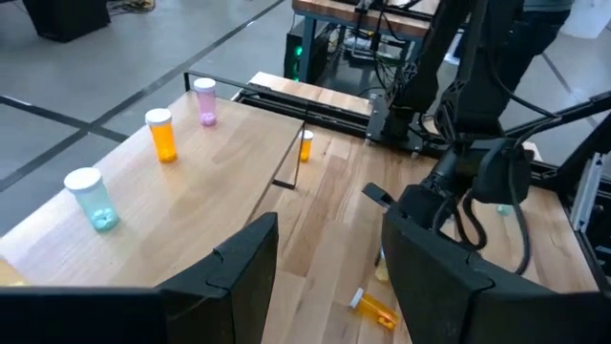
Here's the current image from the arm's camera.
If this photo were rotated 180 degrees, would the yellow bottle @ (368, 306) end up to the left or right of the white cap @ (83, 180)? -> left
In a depth map where nearer surfaces are rendered brighter, which of the yellow bottle @ (368, 306) or the white cap @ (83, 180) would appear darker? -> the yellow bottle
With y measured upward from the image's bottom edge, is the y of the white cap @ (83, 180) greater than the y of the yellow bottle @ (368, 306)? -> yes
In a horizontally flipped copy of this photo, is the yellow bottle @ (368, 306) to the left or right of the white cap @ (83, 180)? -> left
If each object's y is its pixel distance from the top edge of the image, which is farther from zero, the white cap @ (83, 180) or the yellow bottle @ (368, 306)? -> the yellow bottle
With +z pointing forward from the camera, does the white cap @ (83, 180) have the lesser z coordinate compared with the yellow bottle @ (368, 306)? -> yes
